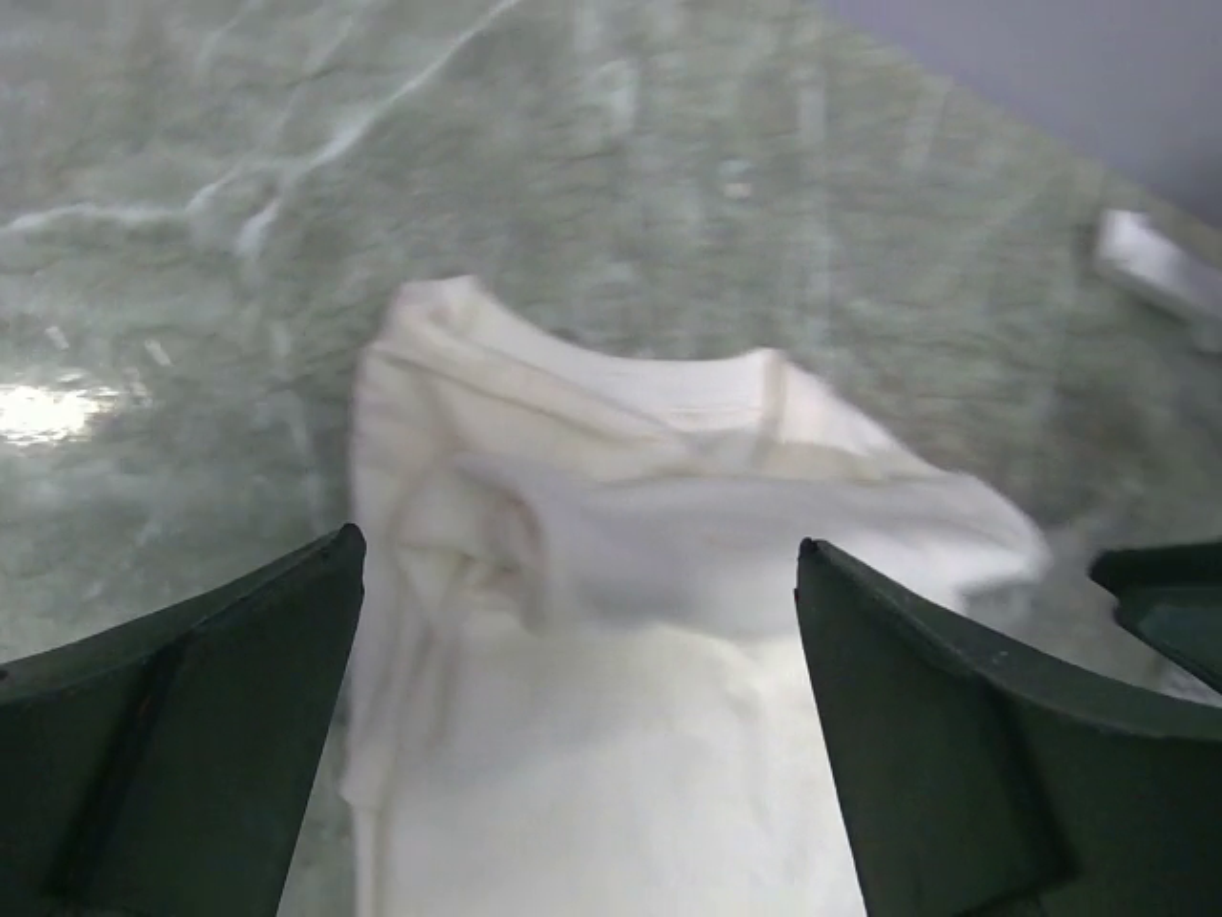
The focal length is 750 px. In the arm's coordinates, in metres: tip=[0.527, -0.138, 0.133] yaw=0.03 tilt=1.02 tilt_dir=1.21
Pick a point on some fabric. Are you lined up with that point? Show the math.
Fabric: at (587, 736)
Spot straight below the gripper: (435, 527)
Offset right in the image ≈ 0.049 m
Offset up in the image ≈ -0.068 m
Image right, in the arm's axes = (cos(yaw), sin(yaw)) = (cos(0.03), sin(0.03)) = (1.000, 0.030)
Image up, in the arm's axes = (-sin(yaw), cos(yaw)) = (-0.030, 1.000)
Move = offset right × image right + offset up × image up = 0.049 × (1.000, 0.030) + (-0.068) × (-0.030, 1.000) = (0.051, -0.067) m
Target = tip + move = (0.527, -0.138) + (0.051, -0.067) = (0.578, -0.205) m
Length of the move = √(0.051² + (-0.067)²) = 0.084 m
Lined up (within 0.02 m)? 0.084 ≥ 0.02, so no
